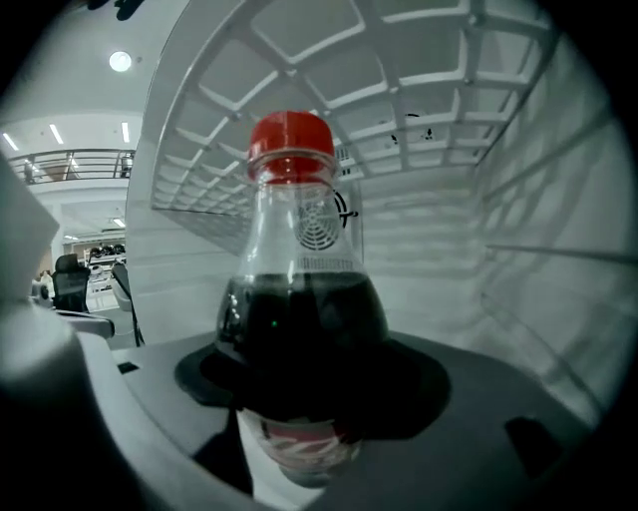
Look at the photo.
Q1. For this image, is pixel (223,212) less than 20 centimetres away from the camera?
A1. no

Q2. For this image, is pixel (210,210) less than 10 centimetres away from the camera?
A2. no

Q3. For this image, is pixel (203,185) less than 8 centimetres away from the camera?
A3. no

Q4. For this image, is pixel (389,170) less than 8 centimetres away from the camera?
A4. no

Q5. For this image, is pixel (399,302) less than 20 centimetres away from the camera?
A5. yes

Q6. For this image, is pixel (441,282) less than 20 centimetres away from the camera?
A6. yes

